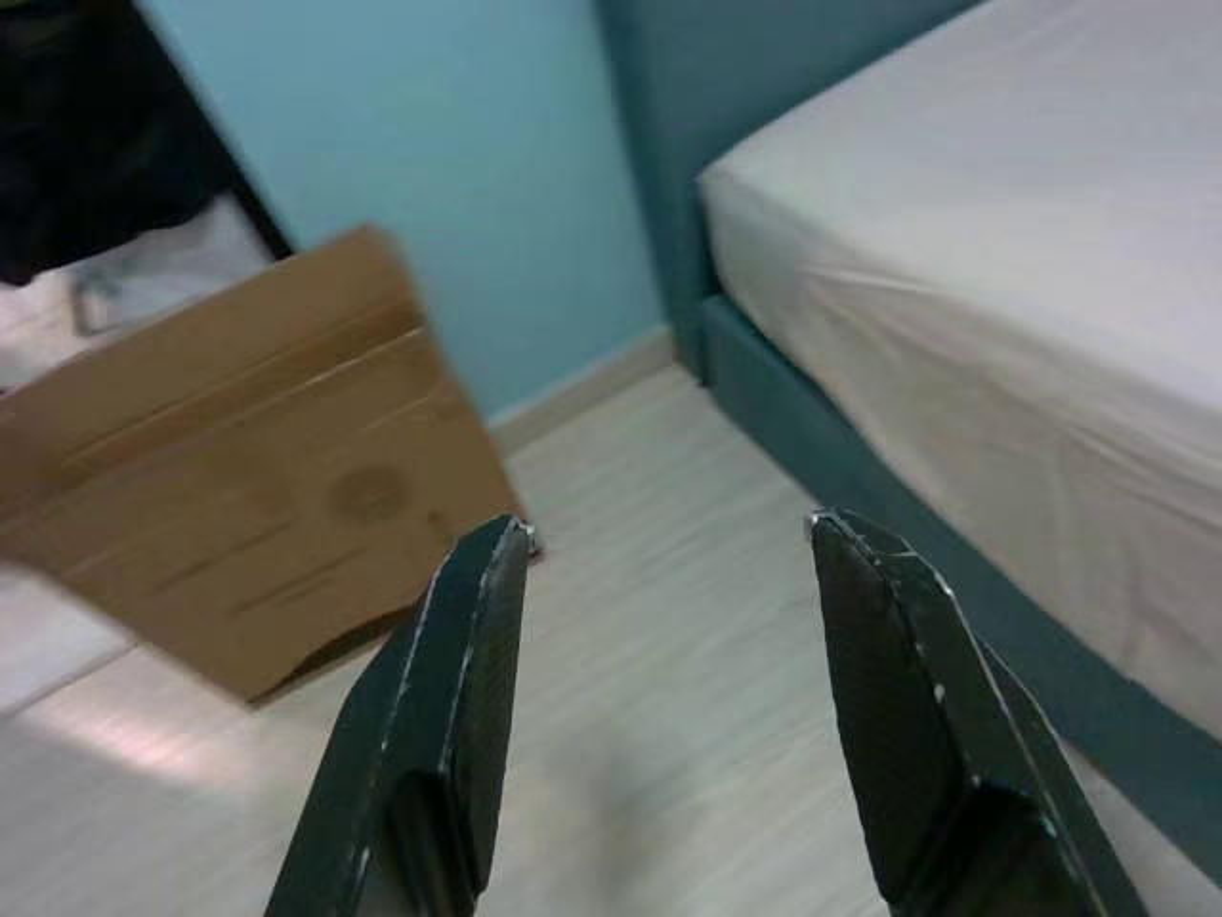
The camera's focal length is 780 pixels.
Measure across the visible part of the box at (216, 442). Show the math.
True span ≈ 46.8 cm
Edge pixels: (156, 321), (326, 661)
Span in pixels = √((326 - 156)² + (661 - 321)²) = 380 px
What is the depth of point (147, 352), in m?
0.84
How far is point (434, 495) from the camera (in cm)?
88.7
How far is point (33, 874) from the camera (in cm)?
92.2
